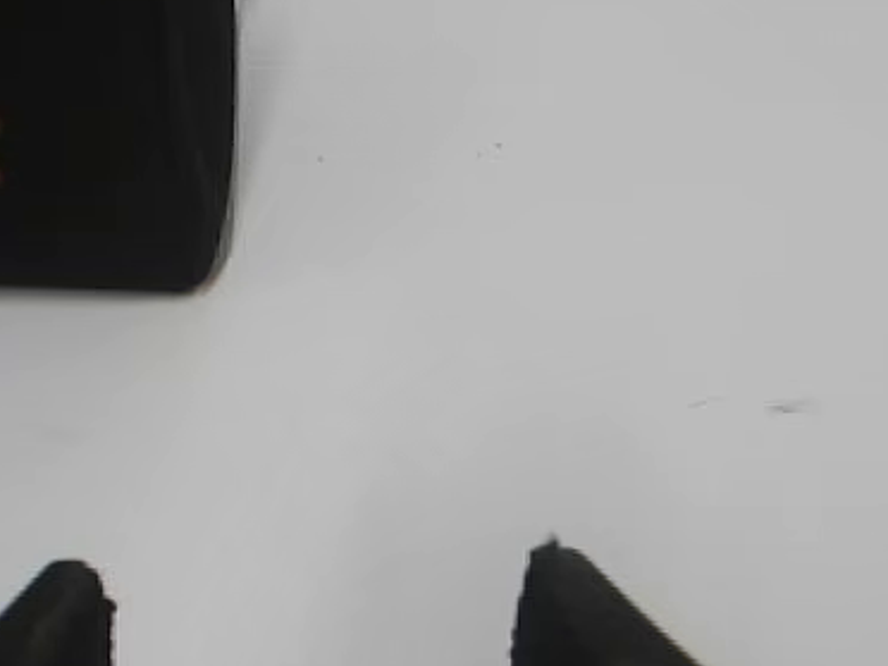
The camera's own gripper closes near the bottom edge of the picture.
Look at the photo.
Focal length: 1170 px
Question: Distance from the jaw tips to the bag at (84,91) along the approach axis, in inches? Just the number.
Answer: 9.7

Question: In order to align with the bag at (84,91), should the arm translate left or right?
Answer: left

